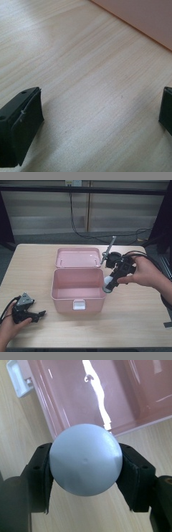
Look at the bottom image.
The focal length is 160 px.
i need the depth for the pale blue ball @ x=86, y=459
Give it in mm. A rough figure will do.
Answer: approx. 86mm
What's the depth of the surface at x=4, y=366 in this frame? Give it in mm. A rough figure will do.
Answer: approx. 279mm
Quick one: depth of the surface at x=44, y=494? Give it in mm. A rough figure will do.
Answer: approx. 75mm
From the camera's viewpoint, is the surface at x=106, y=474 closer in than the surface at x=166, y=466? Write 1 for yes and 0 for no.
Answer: 1
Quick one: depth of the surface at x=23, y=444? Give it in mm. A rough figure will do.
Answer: approx. 290mm
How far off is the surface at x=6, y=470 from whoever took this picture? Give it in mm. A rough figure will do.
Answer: approx. 291mm
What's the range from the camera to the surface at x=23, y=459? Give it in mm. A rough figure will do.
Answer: approx. 292mm
